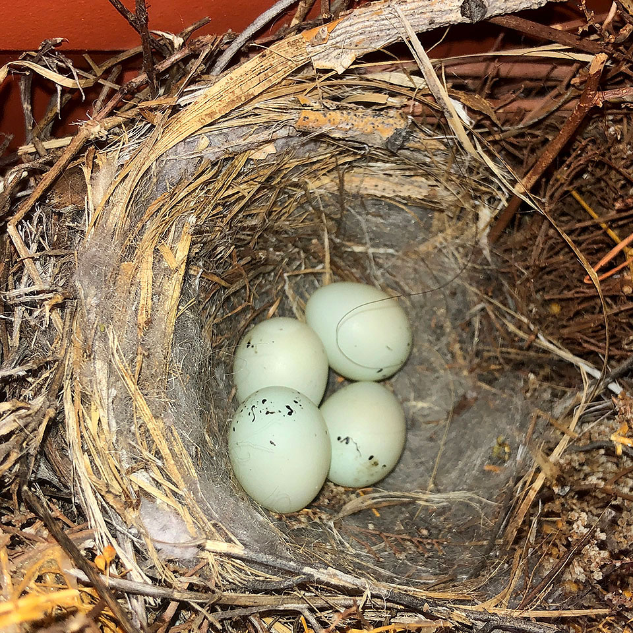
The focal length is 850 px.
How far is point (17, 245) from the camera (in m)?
0.107
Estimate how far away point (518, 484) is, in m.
0.122
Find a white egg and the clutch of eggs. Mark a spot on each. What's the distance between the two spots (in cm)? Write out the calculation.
White egg: at (279, 448), depth ~ 11.4 cm
Clutch of eggs: at (297, 390), depth ~ 12.4 cm
Gap across the image ~ 0.7 cm
Depth gap = 12.4 - 11.4 = 1.0 cm
Total distance = sqrt(gap across the image**2 + depth gap**2) = sqrt(0.7**2 + 1.0**2) = 1.2 cm
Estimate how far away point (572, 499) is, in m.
0.117
